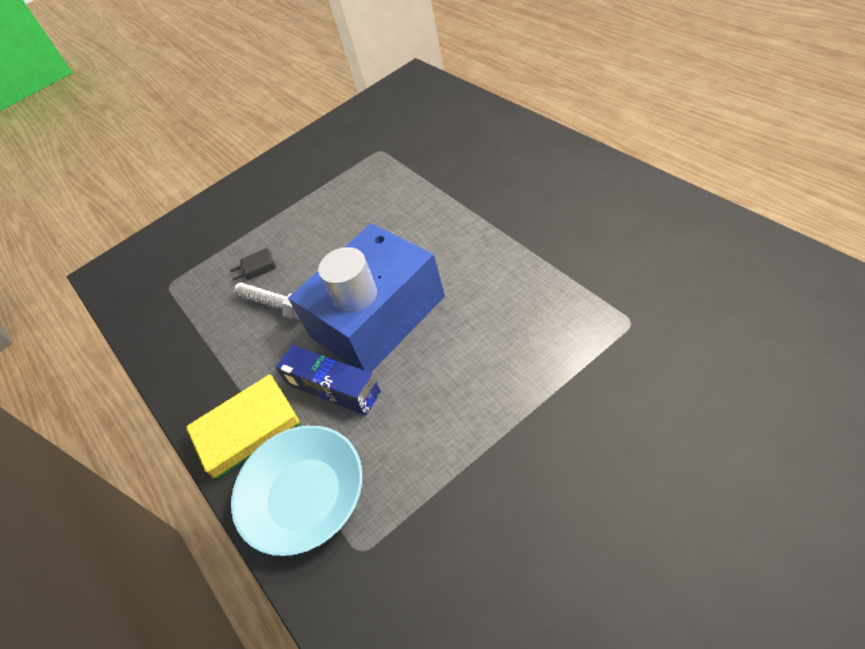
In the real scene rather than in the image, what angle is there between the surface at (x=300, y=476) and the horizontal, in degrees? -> 0
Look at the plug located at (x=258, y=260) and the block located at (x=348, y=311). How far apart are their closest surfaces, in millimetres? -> 138
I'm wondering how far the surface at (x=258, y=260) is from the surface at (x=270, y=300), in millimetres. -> 94
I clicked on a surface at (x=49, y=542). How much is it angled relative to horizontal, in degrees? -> 90
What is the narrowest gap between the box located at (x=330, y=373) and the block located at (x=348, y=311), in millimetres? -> 13
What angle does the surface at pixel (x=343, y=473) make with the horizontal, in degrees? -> 32
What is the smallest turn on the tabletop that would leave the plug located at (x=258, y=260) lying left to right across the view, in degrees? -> 23
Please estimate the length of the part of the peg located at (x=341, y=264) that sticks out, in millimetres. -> 52
